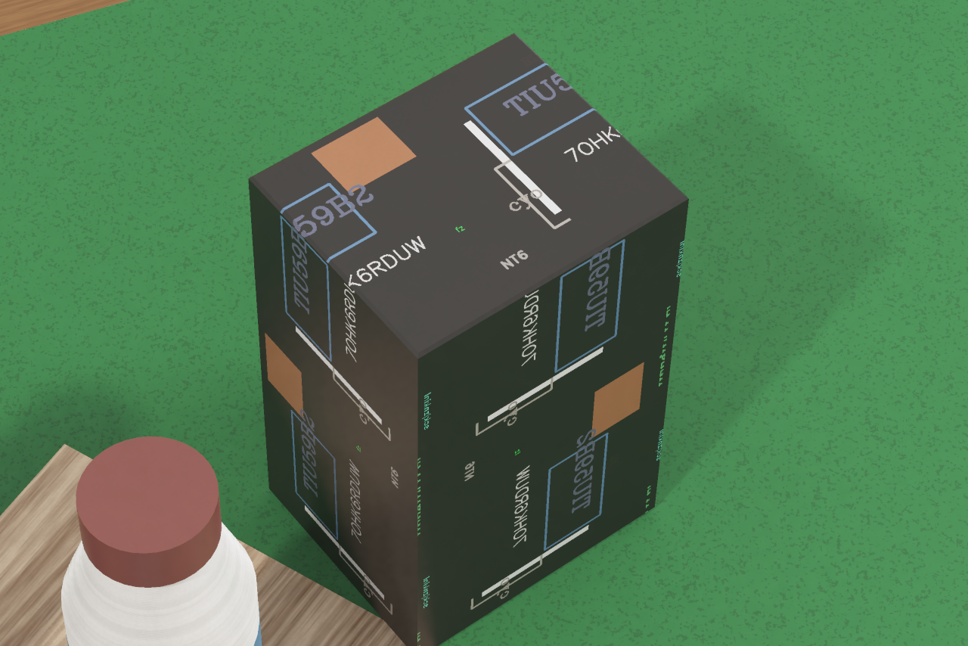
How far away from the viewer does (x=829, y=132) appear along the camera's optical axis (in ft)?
2.815

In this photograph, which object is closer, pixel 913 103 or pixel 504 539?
pixel 504 539

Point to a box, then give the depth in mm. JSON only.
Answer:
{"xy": [465, 336], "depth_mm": 654}

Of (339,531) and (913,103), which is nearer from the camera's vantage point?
(339,531)

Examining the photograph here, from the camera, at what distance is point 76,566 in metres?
0.644

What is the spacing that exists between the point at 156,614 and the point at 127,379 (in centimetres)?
17.3

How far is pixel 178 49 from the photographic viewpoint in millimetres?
874

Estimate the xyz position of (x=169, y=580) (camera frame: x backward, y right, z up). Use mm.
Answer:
(-627, -66, -54)

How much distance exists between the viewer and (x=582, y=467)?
73.3 centimetres

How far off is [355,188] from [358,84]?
194 mm

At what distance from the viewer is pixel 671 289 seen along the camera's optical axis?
27.60 inches

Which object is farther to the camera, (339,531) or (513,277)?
(339,531)

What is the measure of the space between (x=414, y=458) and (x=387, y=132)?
0.075 m

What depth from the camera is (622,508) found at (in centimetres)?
76.2

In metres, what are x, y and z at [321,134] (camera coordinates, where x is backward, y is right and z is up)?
(-0.854, -0.047, 0.054)

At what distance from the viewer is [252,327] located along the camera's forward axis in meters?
0.810

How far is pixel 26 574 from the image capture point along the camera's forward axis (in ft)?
2.489

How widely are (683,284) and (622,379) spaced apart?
0.367 ft
